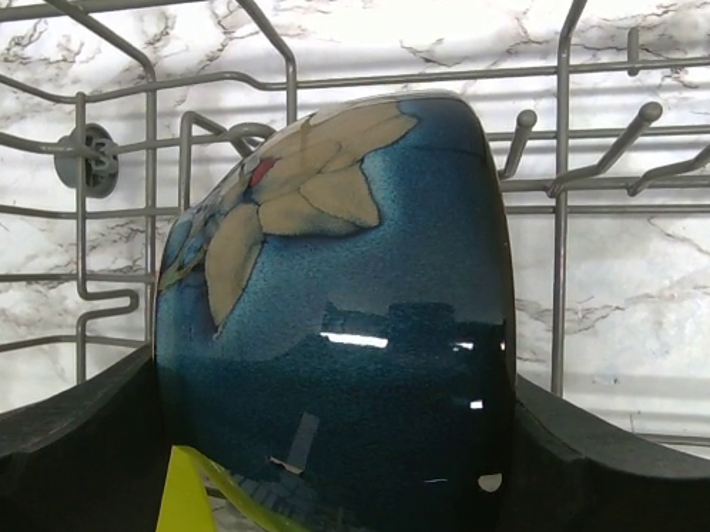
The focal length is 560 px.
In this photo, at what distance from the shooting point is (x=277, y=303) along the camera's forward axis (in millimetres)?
100

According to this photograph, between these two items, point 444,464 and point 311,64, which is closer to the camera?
point 444,464

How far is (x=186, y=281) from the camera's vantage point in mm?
112

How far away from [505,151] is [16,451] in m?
0.23

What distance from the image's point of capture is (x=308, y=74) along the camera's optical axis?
0.28 metres

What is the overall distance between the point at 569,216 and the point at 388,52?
116 millimetres

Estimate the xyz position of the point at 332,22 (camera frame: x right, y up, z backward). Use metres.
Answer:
(-0.011, 0.121, -0.279)

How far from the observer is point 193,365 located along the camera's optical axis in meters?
0.11

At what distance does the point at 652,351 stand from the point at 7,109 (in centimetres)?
36.1

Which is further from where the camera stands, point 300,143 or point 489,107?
point 489,107

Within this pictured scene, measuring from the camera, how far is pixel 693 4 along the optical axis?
0.25m

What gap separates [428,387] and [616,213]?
0.628 ft

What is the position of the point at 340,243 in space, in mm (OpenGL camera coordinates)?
(-3, 4, -99)

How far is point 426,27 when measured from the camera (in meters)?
0.27

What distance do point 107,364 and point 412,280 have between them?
25.3 cm

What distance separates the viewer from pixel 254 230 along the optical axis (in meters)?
0.11

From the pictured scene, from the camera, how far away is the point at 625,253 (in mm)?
249

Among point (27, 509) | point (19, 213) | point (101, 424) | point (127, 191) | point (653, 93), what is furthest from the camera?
point (127, 191)

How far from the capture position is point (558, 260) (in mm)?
252

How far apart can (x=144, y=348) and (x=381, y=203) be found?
0.230 feet

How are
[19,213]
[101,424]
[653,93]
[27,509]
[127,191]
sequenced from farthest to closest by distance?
1. [127,191]
2. [19,213]
3. [653,93]
4. [101,424]
5. [27,509]

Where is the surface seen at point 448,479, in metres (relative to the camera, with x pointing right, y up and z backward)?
(0.016, -0.038, -0.097)

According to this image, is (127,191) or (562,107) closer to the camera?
(562,107)
